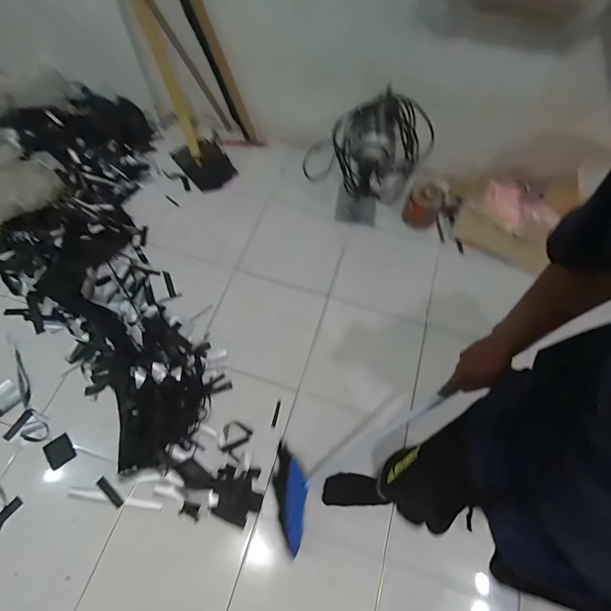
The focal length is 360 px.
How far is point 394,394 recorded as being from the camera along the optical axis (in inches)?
49.54

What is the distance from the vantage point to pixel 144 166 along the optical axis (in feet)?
5.691

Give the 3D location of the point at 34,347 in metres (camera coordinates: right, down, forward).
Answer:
(-1.009, 0.156, 1.331)

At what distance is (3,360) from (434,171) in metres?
1.808

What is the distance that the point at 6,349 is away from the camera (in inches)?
52.58

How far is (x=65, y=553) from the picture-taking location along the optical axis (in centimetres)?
106.4

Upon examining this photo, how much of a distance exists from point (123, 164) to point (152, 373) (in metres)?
1.082

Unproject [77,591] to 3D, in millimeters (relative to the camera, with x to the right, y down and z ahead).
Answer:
(-656, 821, 1027)

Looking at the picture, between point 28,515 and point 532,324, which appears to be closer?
point 532,324

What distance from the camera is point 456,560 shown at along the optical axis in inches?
41.10

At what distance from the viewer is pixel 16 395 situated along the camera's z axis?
4.124ft

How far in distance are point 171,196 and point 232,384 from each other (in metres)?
0.949

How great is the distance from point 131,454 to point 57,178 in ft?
3.867

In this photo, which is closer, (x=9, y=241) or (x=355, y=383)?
(x=355, y=383)

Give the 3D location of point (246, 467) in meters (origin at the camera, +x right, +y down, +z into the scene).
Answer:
(-0.193, 0.529, 1.167)

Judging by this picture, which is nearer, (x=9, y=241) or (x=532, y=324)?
(x=532, y=324)

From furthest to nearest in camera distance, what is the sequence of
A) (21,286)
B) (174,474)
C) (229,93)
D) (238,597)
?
(229,93) → (21,286) → (174,474) → (238,597)

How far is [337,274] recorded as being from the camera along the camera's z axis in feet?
6.778

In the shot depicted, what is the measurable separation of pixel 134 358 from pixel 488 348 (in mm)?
1135

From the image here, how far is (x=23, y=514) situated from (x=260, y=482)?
0.727 metres

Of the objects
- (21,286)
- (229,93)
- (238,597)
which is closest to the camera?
(238,597)

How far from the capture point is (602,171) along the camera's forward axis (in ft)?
4.175

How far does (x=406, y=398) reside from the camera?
1254 millimetres
